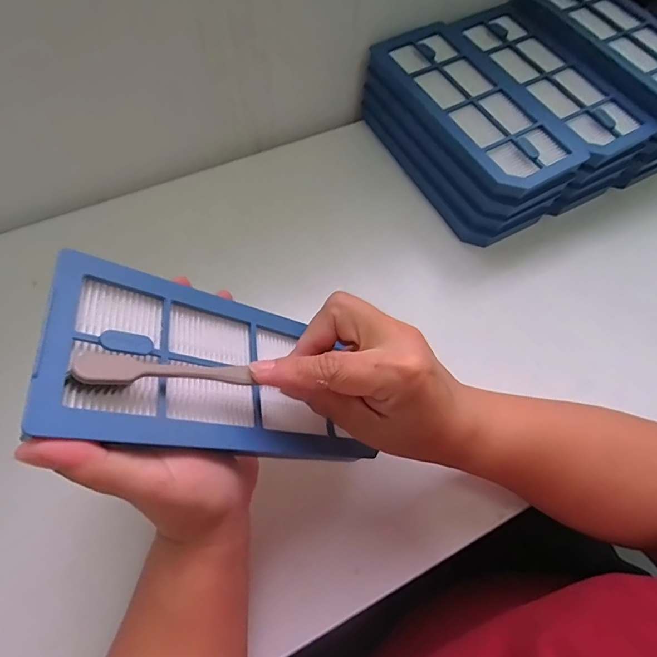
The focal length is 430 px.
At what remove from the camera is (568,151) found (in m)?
0.36

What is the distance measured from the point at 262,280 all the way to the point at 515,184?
0.38 metres

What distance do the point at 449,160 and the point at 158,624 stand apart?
388 millimetres

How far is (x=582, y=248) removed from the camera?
0.68m

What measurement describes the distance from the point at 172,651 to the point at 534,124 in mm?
449

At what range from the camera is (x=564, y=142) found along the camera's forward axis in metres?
0.37

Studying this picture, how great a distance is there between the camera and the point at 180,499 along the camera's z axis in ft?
0.61

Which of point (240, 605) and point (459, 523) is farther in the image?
point (459, 523)

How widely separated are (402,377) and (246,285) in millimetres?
459

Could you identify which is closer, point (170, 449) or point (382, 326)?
point (170, 449)

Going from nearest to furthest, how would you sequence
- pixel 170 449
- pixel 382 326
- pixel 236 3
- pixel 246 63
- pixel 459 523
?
pixel 170 449
pixel 382 326
pixel 459 523
pixel 236 3
pixel 246 63

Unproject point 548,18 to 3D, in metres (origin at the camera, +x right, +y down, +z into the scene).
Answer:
(0.216, -0.304, 0.421)

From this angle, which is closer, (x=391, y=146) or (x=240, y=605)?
(x=240, y=605)

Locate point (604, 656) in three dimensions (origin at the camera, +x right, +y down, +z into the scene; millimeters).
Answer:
(126, 150, 196)

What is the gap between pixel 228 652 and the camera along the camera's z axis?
0.22 m

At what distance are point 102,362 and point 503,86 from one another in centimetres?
40.8

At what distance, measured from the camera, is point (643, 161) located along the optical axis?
0.41 meters

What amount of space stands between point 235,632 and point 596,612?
7.34 inches

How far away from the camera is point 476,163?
35.7cm

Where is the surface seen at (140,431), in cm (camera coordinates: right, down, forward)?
(-8.0, 4.4, 18.3)

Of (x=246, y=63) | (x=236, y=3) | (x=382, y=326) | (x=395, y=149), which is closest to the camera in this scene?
(x=382, y=326)

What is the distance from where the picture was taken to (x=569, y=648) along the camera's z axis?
206 mm

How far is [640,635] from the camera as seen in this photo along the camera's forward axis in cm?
19.8
